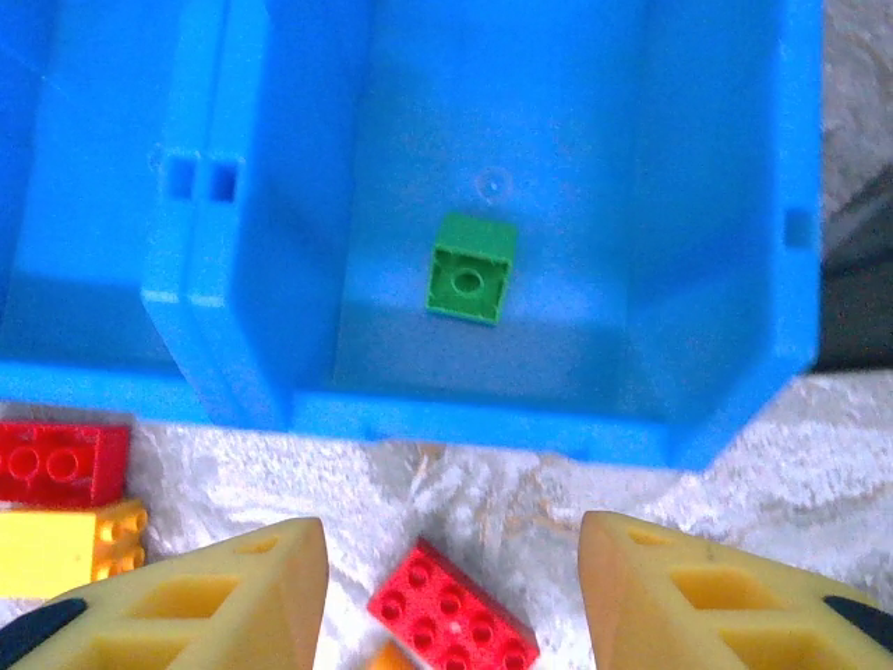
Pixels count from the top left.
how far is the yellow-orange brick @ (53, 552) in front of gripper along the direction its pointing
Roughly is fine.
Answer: ~3 inches.
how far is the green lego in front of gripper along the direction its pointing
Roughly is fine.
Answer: ~6 inches.
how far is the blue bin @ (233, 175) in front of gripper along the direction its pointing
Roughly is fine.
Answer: ~3 inches.
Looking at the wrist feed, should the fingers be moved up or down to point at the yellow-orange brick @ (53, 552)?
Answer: Down.
